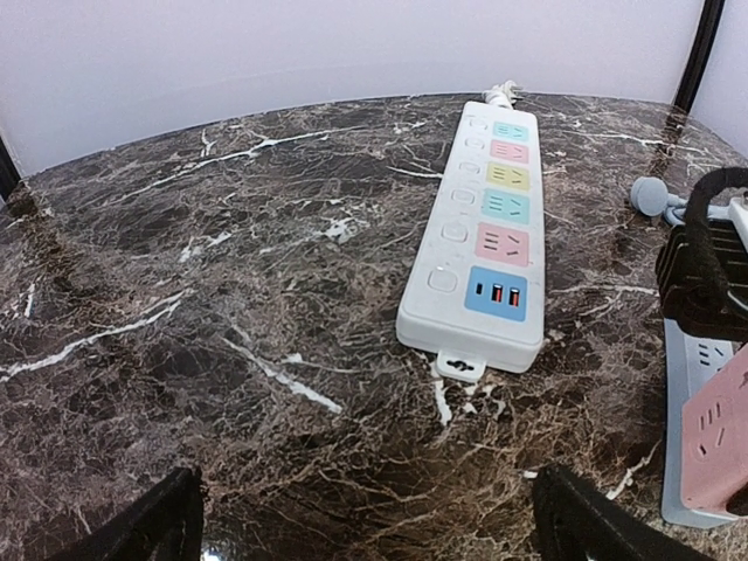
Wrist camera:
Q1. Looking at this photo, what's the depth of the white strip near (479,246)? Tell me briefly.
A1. Roughly 9.4 inches.

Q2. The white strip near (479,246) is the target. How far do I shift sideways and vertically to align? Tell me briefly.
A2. Jog 2.6 inches right and 0.4 inches up.

